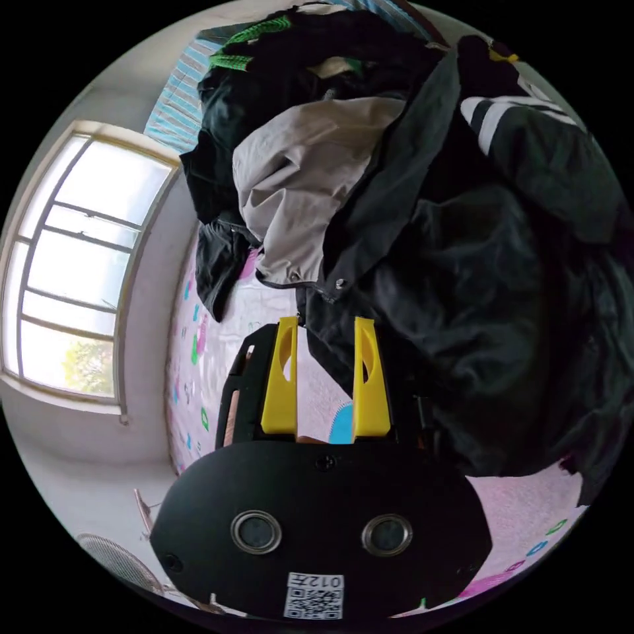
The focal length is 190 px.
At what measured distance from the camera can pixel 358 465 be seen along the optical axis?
0.046 metres

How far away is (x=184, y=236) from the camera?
1.378 m

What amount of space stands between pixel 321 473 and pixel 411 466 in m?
0.028

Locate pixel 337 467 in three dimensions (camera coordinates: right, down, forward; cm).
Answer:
(0.5, 4.3, 4.5)

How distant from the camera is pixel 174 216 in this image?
1258 millimetres

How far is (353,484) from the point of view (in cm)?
4.1

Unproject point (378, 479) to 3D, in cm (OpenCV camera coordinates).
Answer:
(1.7, 4.6, 4.1)

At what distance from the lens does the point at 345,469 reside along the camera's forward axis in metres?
0.045

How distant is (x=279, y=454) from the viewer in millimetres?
48

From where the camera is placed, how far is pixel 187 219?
1.363 metres

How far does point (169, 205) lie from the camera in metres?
1.189

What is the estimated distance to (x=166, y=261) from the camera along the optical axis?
127.8 cm

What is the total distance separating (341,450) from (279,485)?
0.072 feet

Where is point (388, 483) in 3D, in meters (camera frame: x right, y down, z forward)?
(0.020, 0.047, 0.040)
